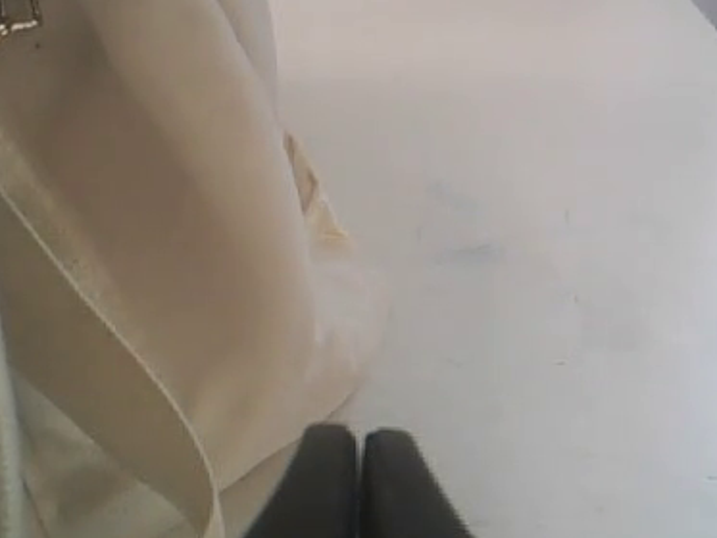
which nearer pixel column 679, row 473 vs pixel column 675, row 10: pixel column 679, row 473
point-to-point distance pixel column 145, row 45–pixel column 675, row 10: 501 mm
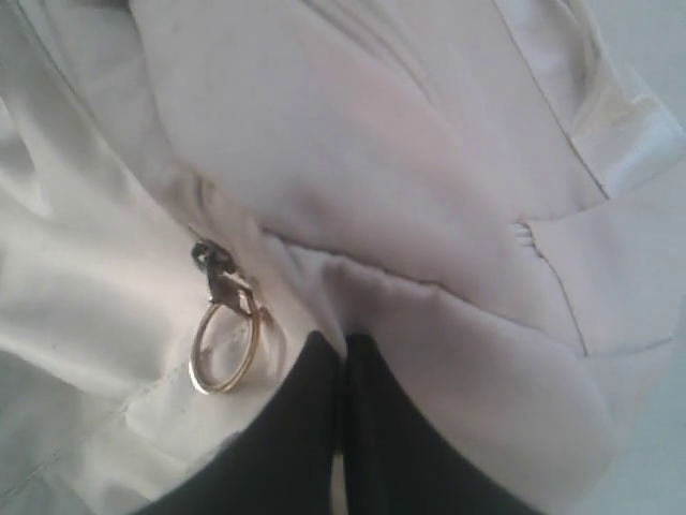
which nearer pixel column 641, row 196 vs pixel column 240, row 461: pixel column 240, row 461
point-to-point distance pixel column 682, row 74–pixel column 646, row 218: 65 mm
